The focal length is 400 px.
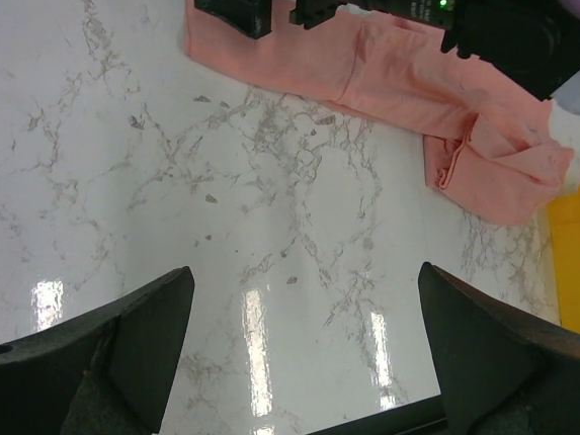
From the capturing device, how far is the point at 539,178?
460mm

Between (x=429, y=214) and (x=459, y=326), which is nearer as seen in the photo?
(x=459, y=326)

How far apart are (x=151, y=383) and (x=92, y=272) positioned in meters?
0.225

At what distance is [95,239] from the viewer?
1.017ft

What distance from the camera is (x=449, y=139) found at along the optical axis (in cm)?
44.2

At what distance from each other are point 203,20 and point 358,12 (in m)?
0.187

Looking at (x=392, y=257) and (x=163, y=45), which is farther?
(x=392, y=257)

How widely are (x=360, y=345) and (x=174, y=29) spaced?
34.3 centimetres

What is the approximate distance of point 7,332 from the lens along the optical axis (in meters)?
0.280

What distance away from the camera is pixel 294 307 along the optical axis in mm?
365

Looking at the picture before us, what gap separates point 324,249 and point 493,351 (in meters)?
0.301

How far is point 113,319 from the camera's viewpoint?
0.307 ft

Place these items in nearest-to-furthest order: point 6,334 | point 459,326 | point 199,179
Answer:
point 459,326
point 6,334
point 199,179

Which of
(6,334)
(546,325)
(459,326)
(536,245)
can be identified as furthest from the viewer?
(536,245)

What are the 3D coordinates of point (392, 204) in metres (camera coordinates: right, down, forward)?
(0.111, -0.014, 0.427)

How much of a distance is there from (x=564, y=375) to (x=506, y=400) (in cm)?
2.3

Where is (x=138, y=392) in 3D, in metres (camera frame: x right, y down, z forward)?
(-0.039, 0.045, 0.102)

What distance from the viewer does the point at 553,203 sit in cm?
52.5

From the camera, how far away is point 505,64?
23.6 cm

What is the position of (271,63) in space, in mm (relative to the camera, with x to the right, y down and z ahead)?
(-17, -145, 376)

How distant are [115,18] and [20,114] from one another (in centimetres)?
11.3

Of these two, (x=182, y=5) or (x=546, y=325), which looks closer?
(x=546, y=325)

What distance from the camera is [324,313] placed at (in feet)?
1.234
